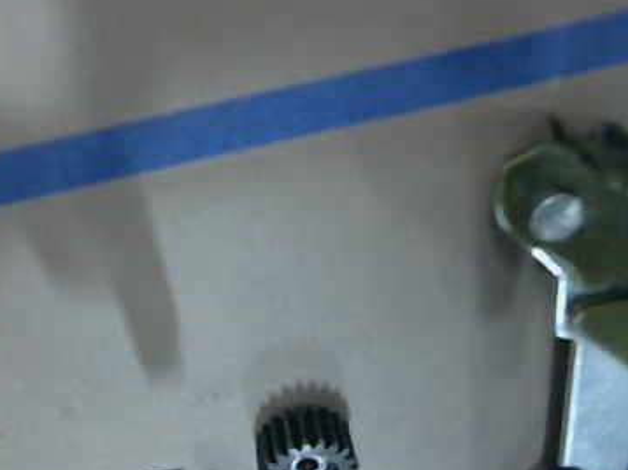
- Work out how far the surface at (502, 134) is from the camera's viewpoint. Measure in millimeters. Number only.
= 151
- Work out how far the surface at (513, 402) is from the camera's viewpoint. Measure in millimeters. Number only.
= 189
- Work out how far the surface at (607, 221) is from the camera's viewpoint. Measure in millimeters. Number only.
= 143
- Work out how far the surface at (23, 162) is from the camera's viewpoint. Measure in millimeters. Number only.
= 139
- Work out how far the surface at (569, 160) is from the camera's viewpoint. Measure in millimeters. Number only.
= 136
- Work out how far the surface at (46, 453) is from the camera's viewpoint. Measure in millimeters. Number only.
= 175
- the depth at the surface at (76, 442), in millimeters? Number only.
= 175
